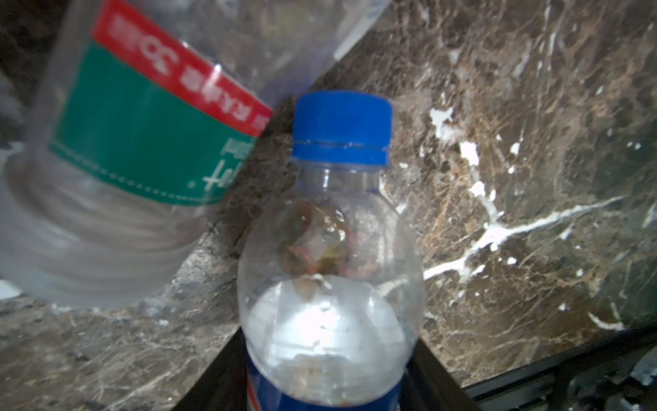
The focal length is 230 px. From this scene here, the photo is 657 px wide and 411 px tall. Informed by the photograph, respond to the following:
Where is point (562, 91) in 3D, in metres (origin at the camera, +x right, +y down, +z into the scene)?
(0.122, -0.052, 0.117)

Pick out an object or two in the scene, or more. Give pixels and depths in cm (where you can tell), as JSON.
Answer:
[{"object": "clear blue-capped bottle", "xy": [330, 231]}, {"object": "green-labelled bottle", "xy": [142, 142], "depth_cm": 4.2}]

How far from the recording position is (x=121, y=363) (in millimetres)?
102

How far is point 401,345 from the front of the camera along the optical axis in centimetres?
6.5

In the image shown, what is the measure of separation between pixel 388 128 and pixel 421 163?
0.046 metres

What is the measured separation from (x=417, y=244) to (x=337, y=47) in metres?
0.095

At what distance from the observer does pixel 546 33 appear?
10.7 centimetres

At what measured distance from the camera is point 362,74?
9.3 centimetres

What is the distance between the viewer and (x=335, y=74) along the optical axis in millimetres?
91

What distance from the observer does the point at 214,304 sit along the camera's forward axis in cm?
10.5

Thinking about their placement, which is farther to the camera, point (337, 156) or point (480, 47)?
point (480, 47)

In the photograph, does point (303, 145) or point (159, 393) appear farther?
point (159, 393)

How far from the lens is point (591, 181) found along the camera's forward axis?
0.455 ft

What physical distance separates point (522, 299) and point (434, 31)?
0.166 meters

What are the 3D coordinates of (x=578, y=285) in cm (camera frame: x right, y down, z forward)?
(18.2, 5.7, 16.3)

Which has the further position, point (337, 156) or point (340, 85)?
point (340, 85)

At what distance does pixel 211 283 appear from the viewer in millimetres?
102
